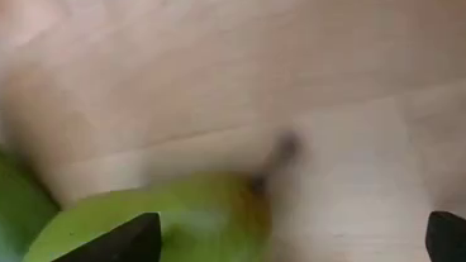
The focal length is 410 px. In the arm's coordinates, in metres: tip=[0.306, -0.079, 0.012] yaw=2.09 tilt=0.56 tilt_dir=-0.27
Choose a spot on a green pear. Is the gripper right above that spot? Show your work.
Green pear: pixel (210, 205)
Going straight down, the gripper lands at: (313, 182)
Error right in the image ≈ -0.026 m
Error up in the image ≈ -0.003 m
Image right, in the arm's axes = (cos(yaw), sin(yaw)) = (cos(2.09), sin(2.09)) = (-0.496, 0.868)
Image up, in the arm's axes = (-sin(yaw), cos(yaw)) = (-0.868, -0.496)
Move = error right × image right + error up × image up = -0.026 × (-0.496, 0.868) + (-0.003) × (-0.868, -0.496) = (0.015, -0.021) m
New position = tip + move = (0.306, -0.079) + (0.015, -0.021) = (0.321, -0.100) m
Length of the move = √(0.015² + (-0.021)²) = 0.026 m
Lined up (within 0.02 m)? 0.026 ≥ 0.02, so no
